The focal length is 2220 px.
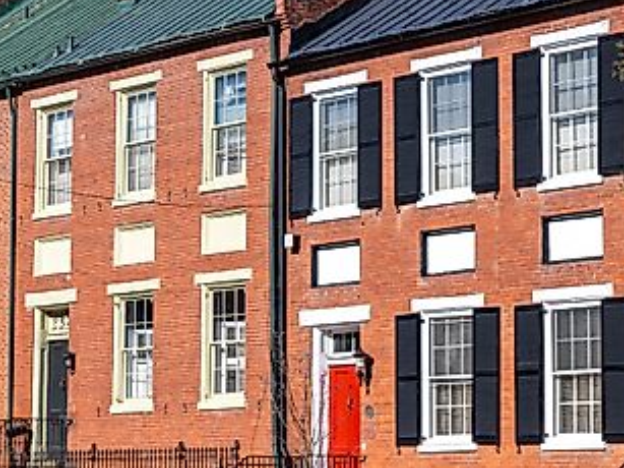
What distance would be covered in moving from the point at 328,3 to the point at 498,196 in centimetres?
517

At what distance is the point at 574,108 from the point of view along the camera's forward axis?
28555mm

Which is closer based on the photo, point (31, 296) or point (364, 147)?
point (364, 147)

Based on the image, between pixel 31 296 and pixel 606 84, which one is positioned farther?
pixel 31 296

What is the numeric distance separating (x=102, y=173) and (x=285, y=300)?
5142mm

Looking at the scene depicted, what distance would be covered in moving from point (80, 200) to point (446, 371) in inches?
341

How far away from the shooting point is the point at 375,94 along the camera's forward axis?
1229 inches

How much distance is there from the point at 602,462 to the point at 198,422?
781cm

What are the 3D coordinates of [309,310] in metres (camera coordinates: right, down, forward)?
(-0.03, 1.08, 31.74)

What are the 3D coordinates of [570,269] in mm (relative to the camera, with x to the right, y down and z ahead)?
(3267, 448, 28293)

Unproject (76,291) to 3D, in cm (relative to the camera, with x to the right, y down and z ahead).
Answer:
(-382, 94, 3601)

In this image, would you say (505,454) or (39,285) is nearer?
(505,454)

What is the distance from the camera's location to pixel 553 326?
28542 millimetres

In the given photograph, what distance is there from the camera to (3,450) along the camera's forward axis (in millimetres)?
36823

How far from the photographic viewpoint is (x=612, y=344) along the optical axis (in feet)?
90.3

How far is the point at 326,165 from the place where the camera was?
31925 mm

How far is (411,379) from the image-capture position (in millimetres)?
30203

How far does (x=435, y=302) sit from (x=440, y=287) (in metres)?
0.20

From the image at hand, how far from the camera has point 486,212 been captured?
29421 mm

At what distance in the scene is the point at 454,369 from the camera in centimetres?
2987

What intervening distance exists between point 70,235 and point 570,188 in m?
10.7
